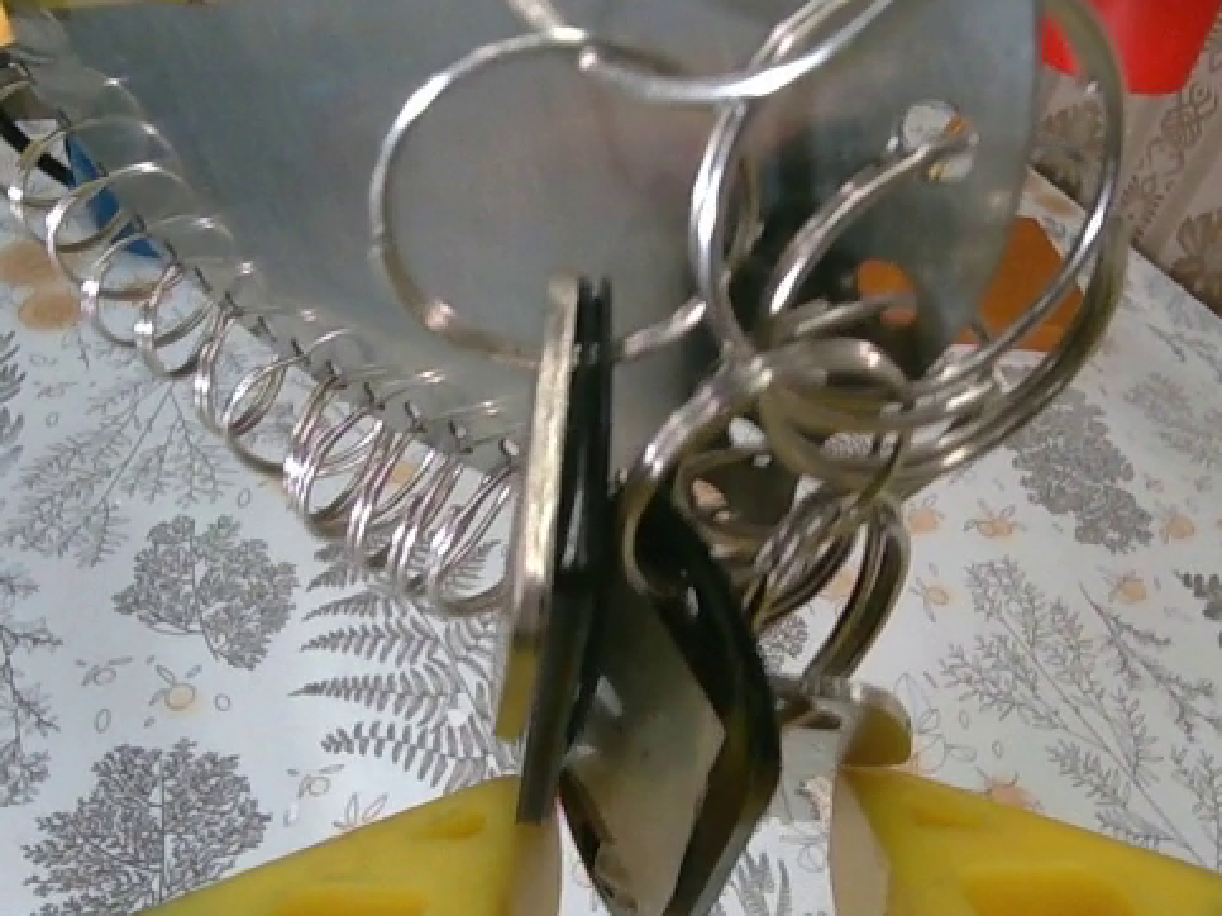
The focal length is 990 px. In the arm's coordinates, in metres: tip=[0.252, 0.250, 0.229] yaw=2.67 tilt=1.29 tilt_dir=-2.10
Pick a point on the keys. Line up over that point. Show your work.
Keys: pixel (666, 750)
Spot straight below the gripper: (698, 818)
Offset right in the image ≈ -0.006 m
Offset up in the image ≈ -0.005 m, after correcting for the viewing angle (in raw pixels, the point is above the landing spot)
Image right, in the arm's axes = (cos(yaw), sin(yaw)) = (cos(2.67), sin(2.67)) = (-0.891, 0.454)
Image up, in the arm's axes = (-sin(yaw), cos(yaw)) = (-0.454, -0.891)
Move = offset right · image right + offset up · image up = -0.006 · (-0.891, 0.454) + (-0.005) · (-0.454, -0.891) = (0.008, 0.002) m
Goal = tip + move = (0.252, 0.250) + (0.008, 0.002) = (0.260, 0.252) m
Length of the move = √(0.008² + 0.002²) = 0.008 m
Lined up already (within 0.02 m)? 0.008 < 0.02, so yes
